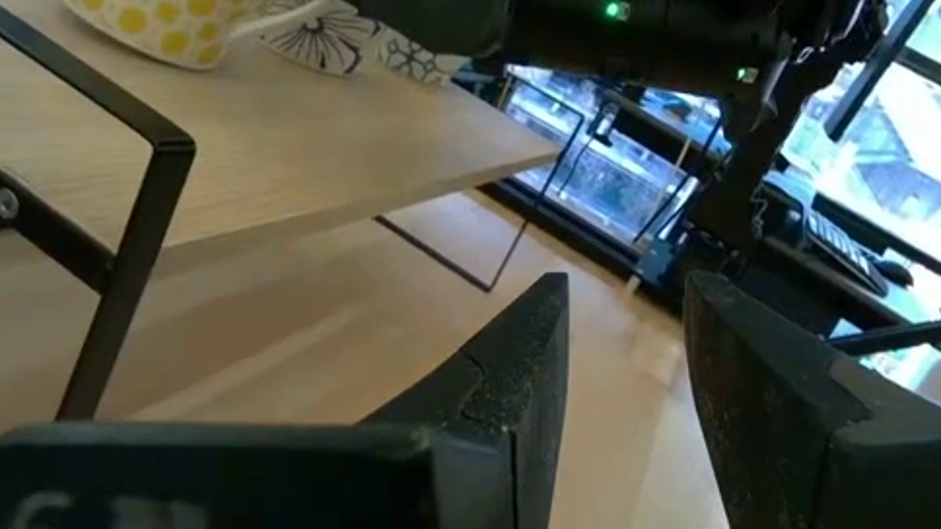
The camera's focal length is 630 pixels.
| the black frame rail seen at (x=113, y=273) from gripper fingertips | 127mm |
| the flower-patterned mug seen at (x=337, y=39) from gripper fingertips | 320mm |
